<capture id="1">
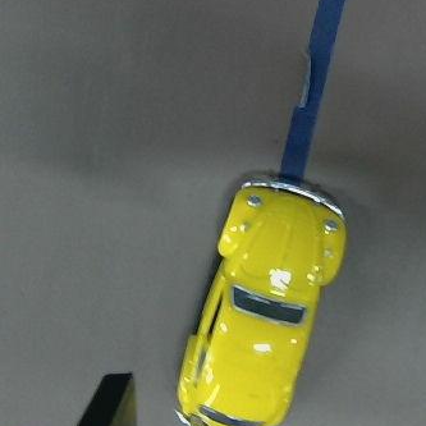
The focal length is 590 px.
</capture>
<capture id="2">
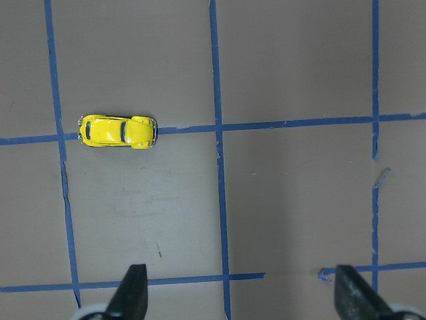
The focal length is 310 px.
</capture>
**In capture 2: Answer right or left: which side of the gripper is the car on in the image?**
Left

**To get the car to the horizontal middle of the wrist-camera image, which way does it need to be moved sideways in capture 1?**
Left

